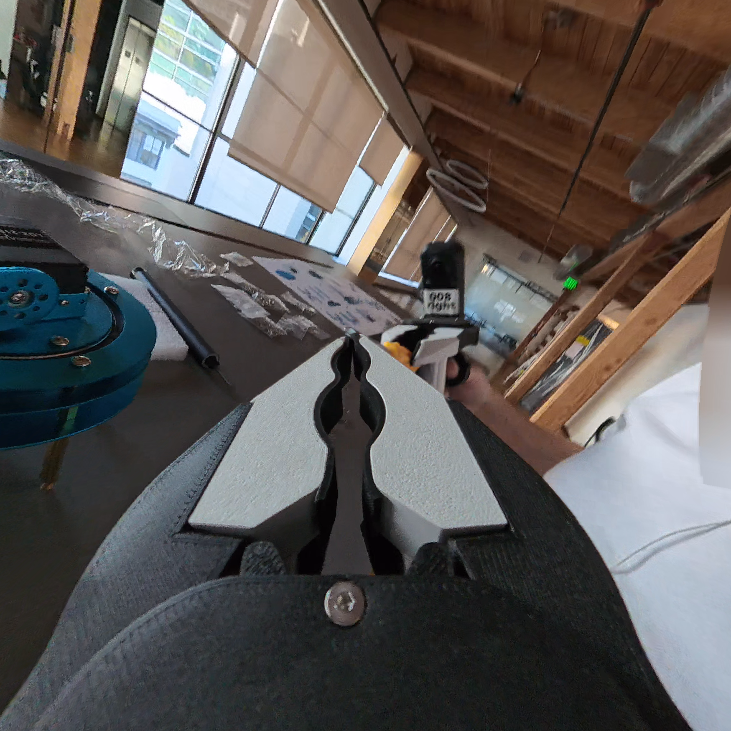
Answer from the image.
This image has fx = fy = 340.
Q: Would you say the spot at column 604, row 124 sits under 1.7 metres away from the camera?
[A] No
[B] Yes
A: [A]
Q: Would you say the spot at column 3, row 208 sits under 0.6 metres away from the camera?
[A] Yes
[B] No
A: [A]
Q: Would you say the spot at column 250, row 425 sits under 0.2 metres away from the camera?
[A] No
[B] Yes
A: [B]
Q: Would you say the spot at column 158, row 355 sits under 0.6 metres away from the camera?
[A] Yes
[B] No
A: [A]
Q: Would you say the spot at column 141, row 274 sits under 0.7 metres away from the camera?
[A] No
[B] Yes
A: [B]
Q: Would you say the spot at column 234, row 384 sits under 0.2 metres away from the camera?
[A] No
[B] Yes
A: [A]
